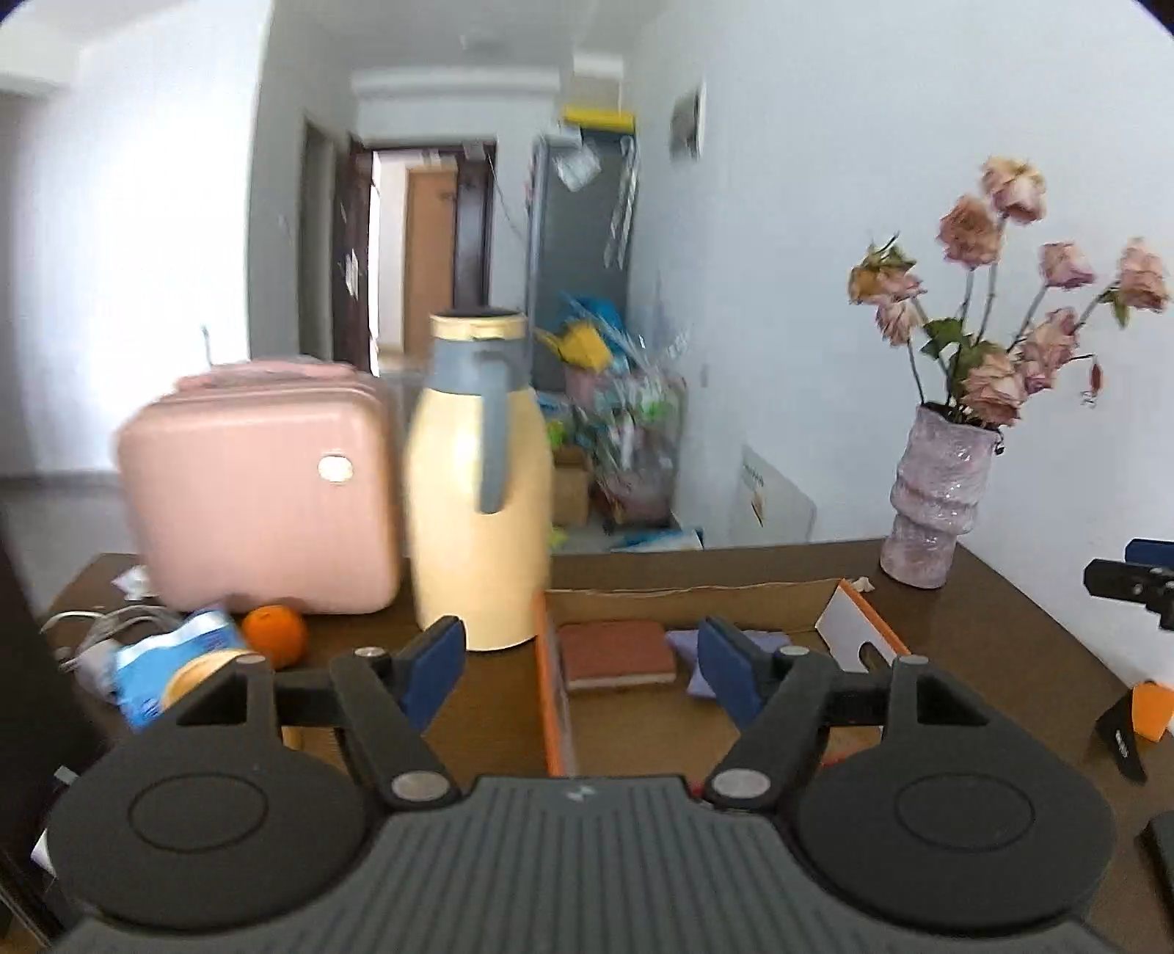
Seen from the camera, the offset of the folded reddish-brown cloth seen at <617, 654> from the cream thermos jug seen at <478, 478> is 11.3 centimeters to the right, 15.8 centimeters down and 6.1 centimeters forward.
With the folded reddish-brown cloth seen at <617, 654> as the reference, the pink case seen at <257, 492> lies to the left in the picture.
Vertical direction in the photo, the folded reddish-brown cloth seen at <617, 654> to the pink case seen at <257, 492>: up.
